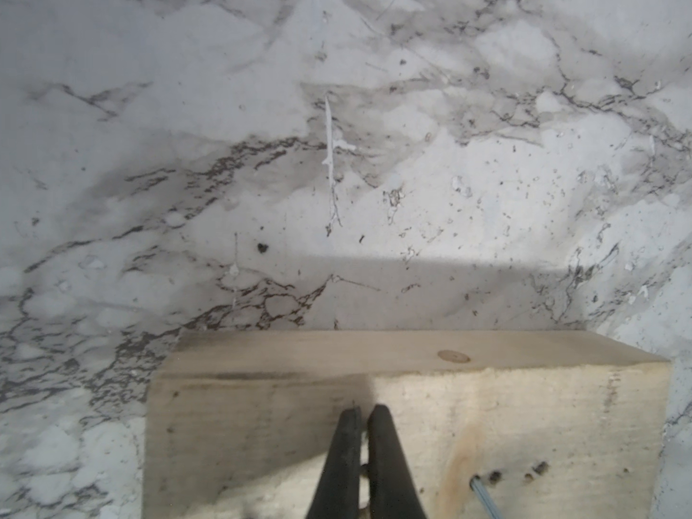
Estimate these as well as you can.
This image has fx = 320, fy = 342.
The TCP must translate sideways to align with the wooden block located at (539, 410), by 0.057 metres right.
